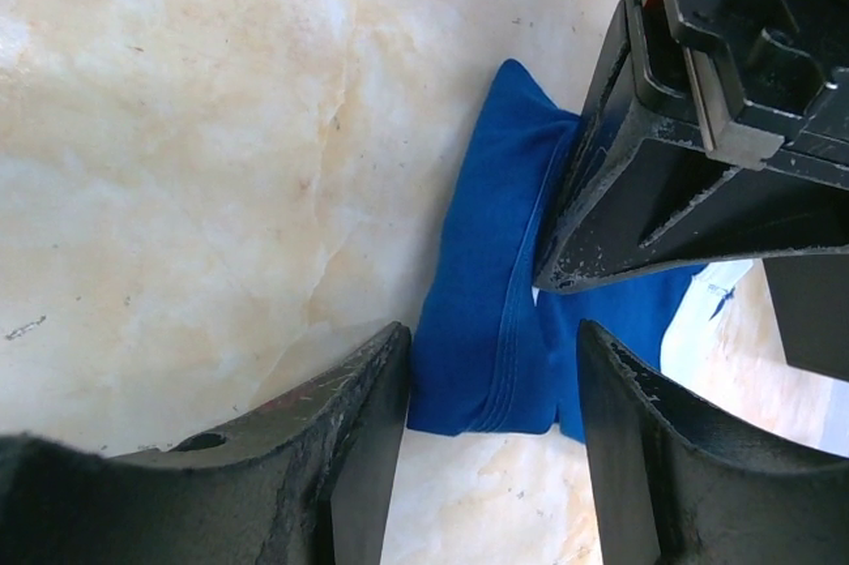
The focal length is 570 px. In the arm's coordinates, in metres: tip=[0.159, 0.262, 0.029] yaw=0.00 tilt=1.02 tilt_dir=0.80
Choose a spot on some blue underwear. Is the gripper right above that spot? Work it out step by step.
Blue underwear: at (495, 265)
Where the gripper would land: (492, 333)
Gap right in the image ≈ 0.003 m
Gap up in the image ≈ 0.017 m
Image right, in the arm's axes = (cos(yaw), sin(yaw)) = (cos(0.00), sin(0.00)) = (1.000, 0.000)
Image up, in the arm's axes = (-sin(yaw), cos(yaw)) = (0.000, 1.000)
Move = gap right * image right + gap up * image up = 0.003 * (1.000, 0.000) + 0.017 * (0.000, 1.000) = (0.003, 0.017) m
Goal = tip + move = (0.159, 0.262) + (0.003, 0.017) = (0.162, 0.279) m
Distance to move = sqrt(0.003^2 + 0.017^2) = 0.017 m
Lined up (within 0.02 m)? 0.017 < 0.02, so yes
